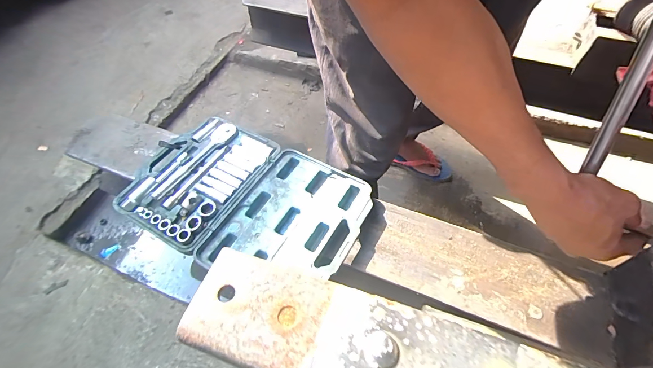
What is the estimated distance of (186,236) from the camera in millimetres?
470

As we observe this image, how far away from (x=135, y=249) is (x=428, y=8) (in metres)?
0.974

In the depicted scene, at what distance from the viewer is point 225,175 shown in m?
0.557

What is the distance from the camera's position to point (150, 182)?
53.1 centimetres

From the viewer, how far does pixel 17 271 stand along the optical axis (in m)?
0.808

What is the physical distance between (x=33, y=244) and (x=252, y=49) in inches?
39.85

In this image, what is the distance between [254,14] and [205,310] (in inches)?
42.22

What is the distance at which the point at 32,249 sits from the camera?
834 mm

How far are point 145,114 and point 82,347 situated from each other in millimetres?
747

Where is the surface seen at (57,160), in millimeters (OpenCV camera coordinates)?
(-836, -73, 986)

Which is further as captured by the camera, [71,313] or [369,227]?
[71,313]

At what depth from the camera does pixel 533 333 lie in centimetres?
41.2

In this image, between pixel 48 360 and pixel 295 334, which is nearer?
pixel 295 334

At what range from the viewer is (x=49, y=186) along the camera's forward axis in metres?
0.951

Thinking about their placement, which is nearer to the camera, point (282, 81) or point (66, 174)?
point (66, 174)

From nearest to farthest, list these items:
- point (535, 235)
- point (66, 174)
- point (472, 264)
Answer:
point (472, 264) → point (535, 235) → point (66, 174)

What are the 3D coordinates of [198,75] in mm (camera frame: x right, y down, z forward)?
(-512, -433, 1271)

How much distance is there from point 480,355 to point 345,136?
1.447 feet

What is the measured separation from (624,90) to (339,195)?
354mm

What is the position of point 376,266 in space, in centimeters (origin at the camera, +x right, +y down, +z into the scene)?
(7.5, 12.1, 46.9)

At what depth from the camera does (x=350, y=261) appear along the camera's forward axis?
0.474 meters

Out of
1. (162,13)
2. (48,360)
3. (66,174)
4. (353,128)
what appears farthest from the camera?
(162,13)

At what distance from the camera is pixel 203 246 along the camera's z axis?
467 mm
